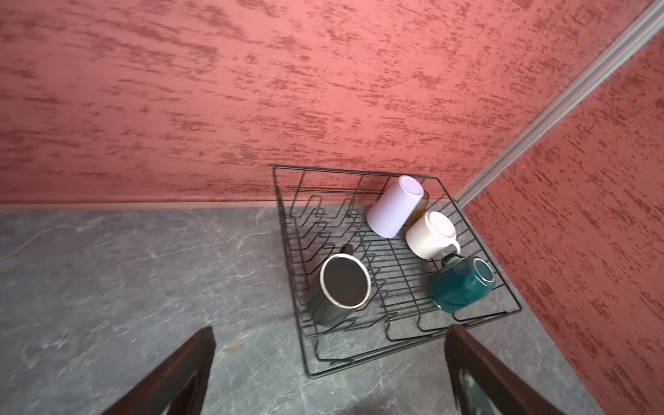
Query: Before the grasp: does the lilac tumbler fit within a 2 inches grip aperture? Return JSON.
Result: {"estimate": false}
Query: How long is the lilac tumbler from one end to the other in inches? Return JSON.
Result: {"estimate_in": 5.7}
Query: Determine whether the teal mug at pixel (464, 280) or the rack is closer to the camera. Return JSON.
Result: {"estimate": "teal mug"}
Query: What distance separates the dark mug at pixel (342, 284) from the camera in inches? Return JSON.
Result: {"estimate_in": 13.7}
